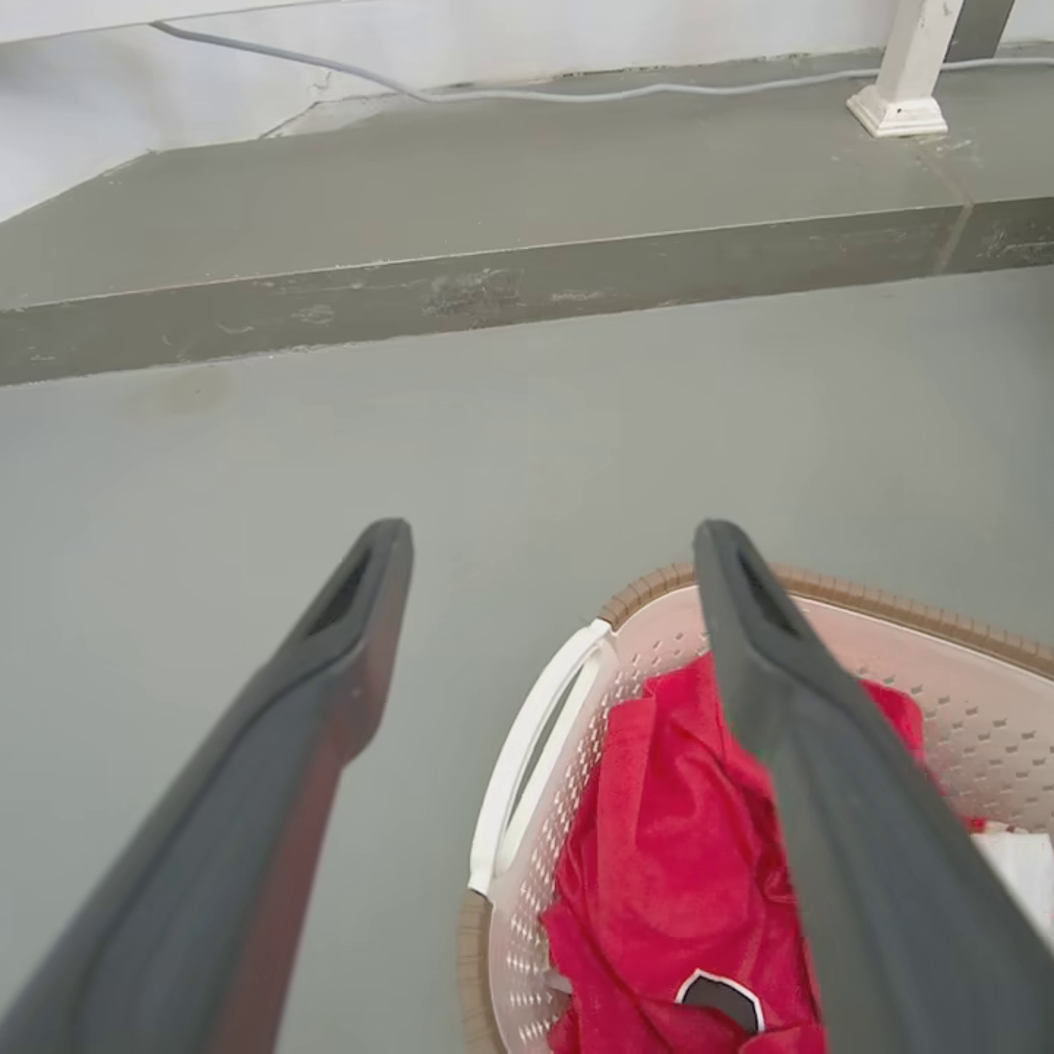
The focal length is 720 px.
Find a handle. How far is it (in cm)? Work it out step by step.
Pixel: (511, 792)
Edge pixels: (470, 888), (584, 626)
Apparent span = sqrt((584 - 470)**2 + (888 - 626)**2) = 286 px
Actual span ~ 10.5 cm
Distance = focal length * actual span / apparent span = 720 * 10.5 / 286 = 26.4 cm
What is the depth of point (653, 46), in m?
0.82
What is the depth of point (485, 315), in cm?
62.4
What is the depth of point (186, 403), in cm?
60.1
